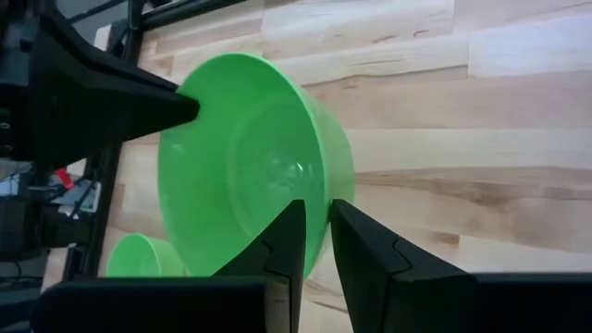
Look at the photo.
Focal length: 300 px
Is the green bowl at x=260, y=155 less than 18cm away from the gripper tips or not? Yes
